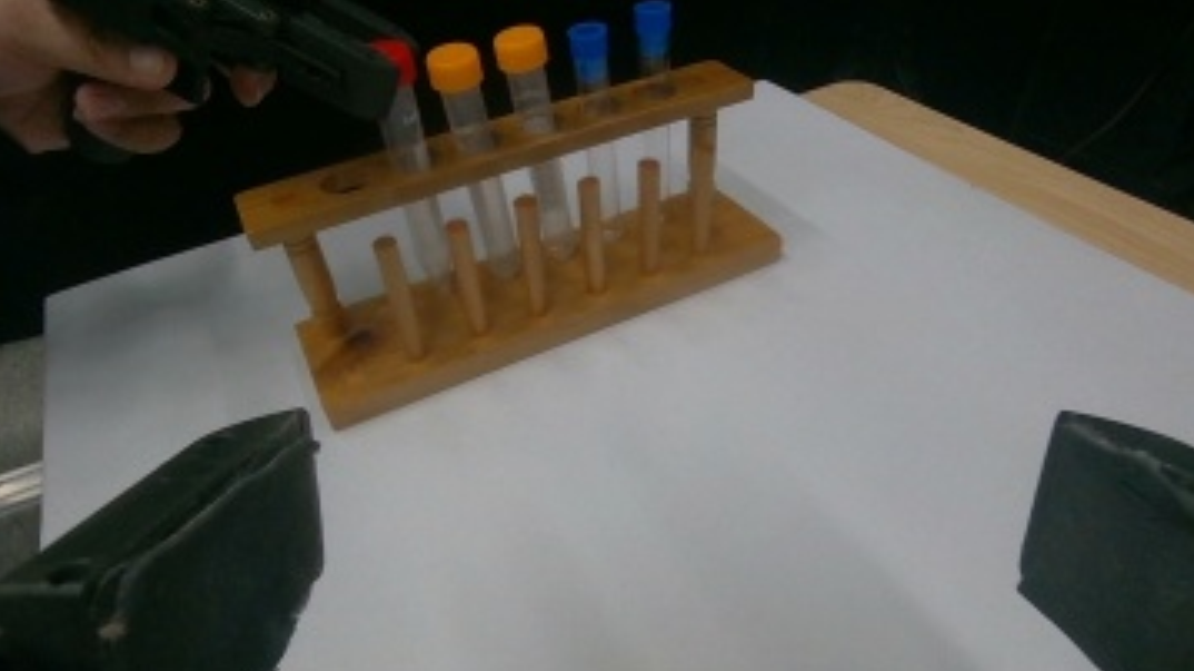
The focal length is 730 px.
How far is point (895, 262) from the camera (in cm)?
37.6
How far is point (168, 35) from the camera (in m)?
0.238
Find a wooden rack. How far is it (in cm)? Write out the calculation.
Pixel: (398, 345)
Edge pixels: (311, 304), (713, 170)
Size in the image = √((713 - 311)² + (304 - 170)²) = 424 px
True size ≈ 20.0 cm
Depth = focal length × true size / size in the image = 730 × 20.0 / 424 = 34.4 cm
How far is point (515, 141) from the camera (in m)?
0.317
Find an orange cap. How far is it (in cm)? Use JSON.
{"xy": [451, 61], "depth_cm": 28.4}
